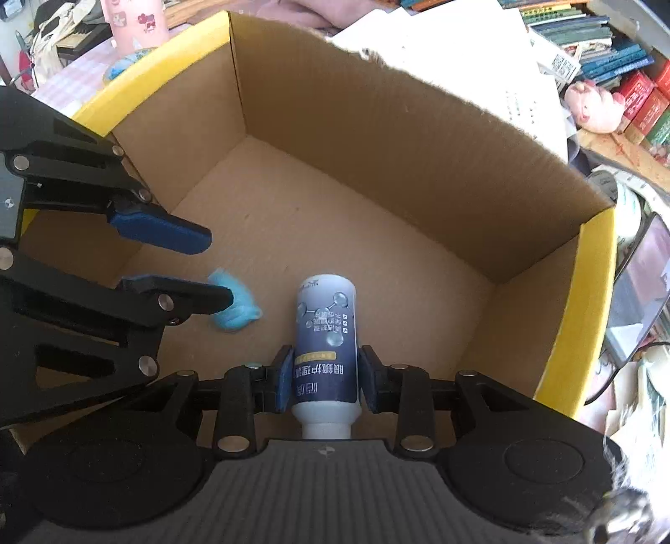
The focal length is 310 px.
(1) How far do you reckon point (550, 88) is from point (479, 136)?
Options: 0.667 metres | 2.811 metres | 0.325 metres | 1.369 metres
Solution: 0.325 metres
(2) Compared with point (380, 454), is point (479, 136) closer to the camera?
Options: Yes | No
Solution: No
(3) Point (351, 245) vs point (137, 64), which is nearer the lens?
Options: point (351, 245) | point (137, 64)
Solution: point (137, 64)
